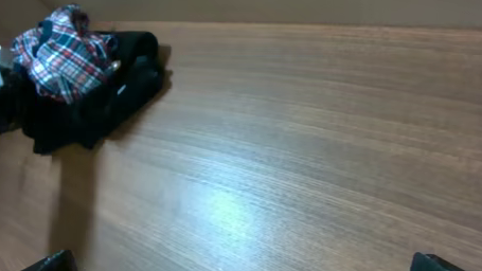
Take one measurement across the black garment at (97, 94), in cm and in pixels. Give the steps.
True size ≈ 27.2 cm
Edges: (33, 137), (157, 55)
Size in pixels = √((157 − 33)² + (137 − 55)²) = 149 px
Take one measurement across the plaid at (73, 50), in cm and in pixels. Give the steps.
True size ≈ 12.8 cm
Edges: (31, 80), (97, 34)
Size in pixels = √((97 − 31)² + (80 − 34)²) = 80 px
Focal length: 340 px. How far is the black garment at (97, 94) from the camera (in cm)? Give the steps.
Distance = focal length × true size / size in pixels = 340 × 27.2 / 149 = 62.1 cm
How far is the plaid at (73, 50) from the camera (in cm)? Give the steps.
Distance = focal length × true size / size in pixels = 340 × 12.8 / 80 = 54.4 cm
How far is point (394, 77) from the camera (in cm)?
41.6
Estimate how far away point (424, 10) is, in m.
0.410
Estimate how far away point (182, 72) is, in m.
0.591
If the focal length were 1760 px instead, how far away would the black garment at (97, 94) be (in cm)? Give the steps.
Distance = focal length × true size / size in pixels = 1760 × 27.2 / 149 = 321.3 cm
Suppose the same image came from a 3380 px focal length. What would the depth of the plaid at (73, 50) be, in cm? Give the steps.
Distance = focal length × true size / size in pixels = 3380 × 12.8 / 80 = 540.8 cm
